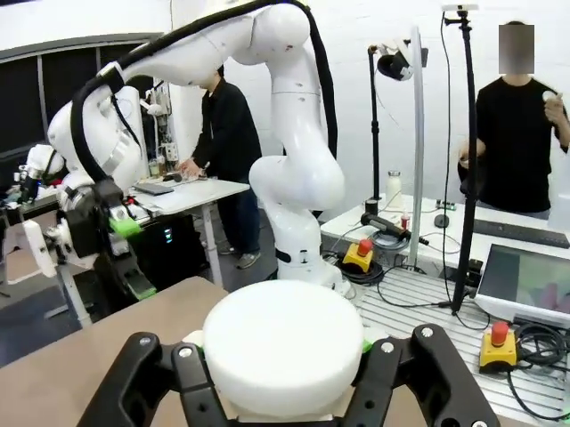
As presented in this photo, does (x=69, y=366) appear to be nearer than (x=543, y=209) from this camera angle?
Yes

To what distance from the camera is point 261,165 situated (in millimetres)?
736

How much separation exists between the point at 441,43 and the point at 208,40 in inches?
85.85

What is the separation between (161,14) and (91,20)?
110.6 cm

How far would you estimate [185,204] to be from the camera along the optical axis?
1.722 meters

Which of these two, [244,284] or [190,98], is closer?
[244,284]

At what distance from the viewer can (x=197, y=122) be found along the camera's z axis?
411.2cm

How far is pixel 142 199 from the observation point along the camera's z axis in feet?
6.317

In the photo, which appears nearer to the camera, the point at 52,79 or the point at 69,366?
the point at 69,366

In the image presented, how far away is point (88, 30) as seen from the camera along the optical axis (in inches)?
124.43

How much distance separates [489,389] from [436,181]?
2.053 metres

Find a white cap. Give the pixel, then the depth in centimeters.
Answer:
[283,348], 9.5 centimeters

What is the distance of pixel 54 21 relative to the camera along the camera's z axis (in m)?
2.763

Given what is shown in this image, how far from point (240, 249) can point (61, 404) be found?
2367mm

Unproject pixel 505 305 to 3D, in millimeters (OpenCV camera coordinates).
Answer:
(541, 210, 633)

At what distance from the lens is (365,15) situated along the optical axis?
2.205 m

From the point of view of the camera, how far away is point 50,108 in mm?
3262

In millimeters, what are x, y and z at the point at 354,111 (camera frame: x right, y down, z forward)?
(619, -926, 2623)
